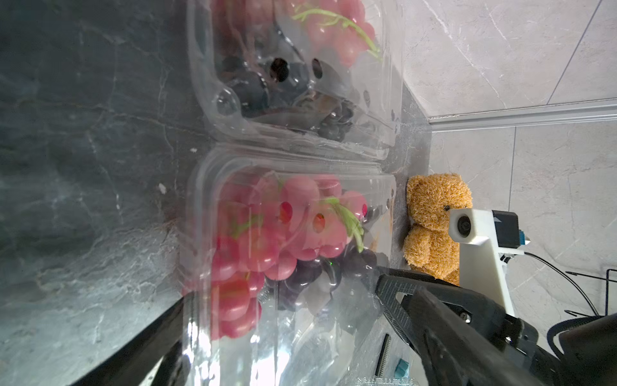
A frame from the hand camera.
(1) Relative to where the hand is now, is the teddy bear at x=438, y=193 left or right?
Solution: right
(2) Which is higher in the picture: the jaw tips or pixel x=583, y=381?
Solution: the jaw tips
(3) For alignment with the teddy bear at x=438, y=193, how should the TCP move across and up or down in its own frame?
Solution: right 10.0 in and down 4.6 in
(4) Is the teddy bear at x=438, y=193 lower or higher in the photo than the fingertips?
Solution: higher
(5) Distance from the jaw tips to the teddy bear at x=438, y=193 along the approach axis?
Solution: 12.0 in
